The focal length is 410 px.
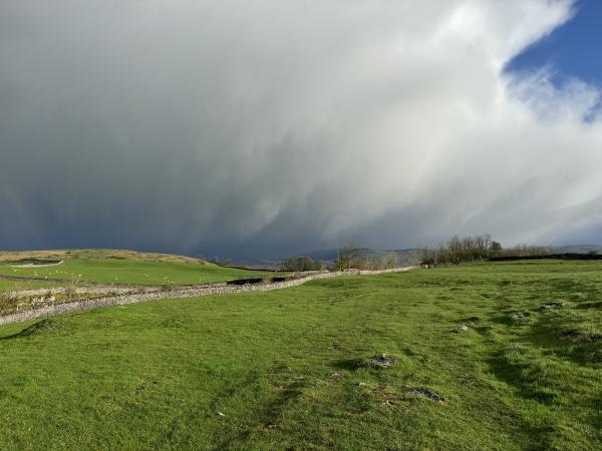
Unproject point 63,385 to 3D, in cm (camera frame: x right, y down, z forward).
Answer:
(-977, 659, 1669)

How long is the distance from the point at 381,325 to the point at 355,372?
1038cm

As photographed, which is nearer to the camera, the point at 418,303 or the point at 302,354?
the point at 302,354

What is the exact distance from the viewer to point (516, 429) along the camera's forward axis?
12.7m

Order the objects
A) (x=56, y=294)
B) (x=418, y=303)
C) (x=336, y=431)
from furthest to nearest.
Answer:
(x=56, y=294) > (x=418, y=303) > (x=336, y=431)

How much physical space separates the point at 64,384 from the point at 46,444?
16.6 feet

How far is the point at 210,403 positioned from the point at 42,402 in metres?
6.23

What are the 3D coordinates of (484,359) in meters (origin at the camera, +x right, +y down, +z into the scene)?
(8.82, 6.45, 19.52)

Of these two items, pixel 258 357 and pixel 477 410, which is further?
pixel 258 357

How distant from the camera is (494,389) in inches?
624

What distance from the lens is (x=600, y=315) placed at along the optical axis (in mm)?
24828

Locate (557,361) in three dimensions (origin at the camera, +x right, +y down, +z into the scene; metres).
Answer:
(11.52, 6.11, 18.20)

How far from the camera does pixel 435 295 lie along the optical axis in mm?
42781

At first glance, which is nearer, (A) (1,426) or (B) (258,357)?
(A) (1,426)

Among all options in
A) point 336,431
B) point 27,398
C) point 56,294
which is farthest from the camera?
point 56,294

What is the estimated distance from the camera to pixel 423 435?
39.4ft

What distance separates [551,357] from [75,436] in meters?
19.6

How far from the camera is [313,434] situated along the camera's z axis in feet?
40.1

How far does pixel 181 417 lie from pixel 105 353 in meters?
9.67

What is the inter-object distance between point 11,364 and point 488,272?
68.4 m

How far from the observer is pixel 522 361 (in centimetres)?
1845

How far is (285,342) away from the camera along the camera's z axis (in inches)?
949

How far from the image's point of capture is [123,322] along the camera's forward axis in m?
30.3
